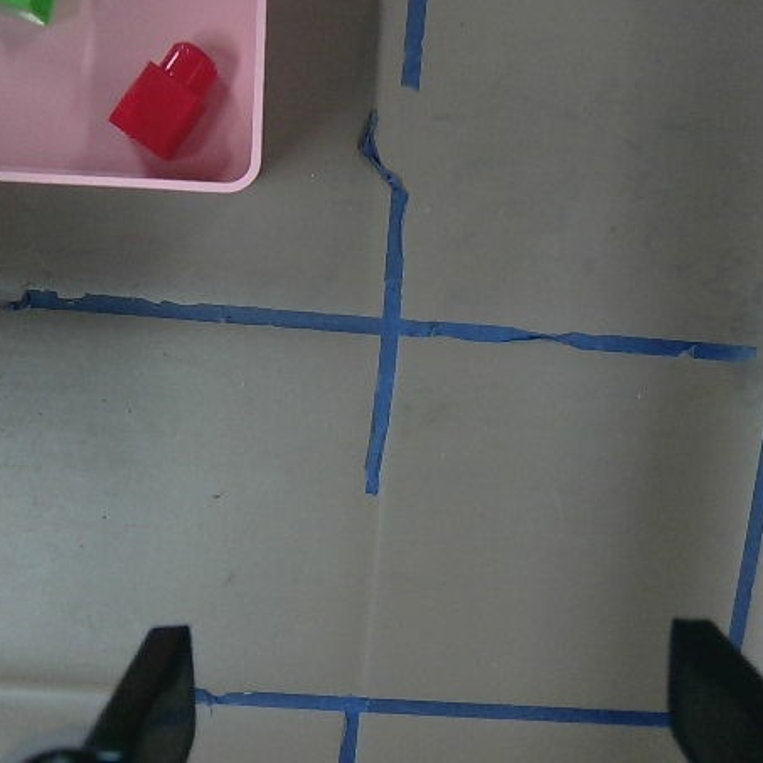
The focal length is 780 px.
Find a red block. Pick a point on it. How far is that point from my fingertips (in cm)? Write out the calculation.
Where the fingertips would meet: at (427, 642), depth ≈ 16.0 cm
Red block: at (160, 106), depth ≈ 39.6 cm
Ahead = object depth - fingertip depth = 39.6 - 16.0 = 23.6 cm
Right of the fingertips ≈ -11.7 cm
Down from the fingertips ≈ -18.7 cm
Distance = sqrt(ahead^2 + right^2 + down^2) = sqrt(23.6^2 + (-11.7)^2 + (-18.7)^2) = 32.3 cm
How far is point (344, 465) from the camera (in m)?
0.460
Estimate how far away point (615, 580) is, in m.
0.481
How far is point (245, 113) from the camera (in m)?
0.426
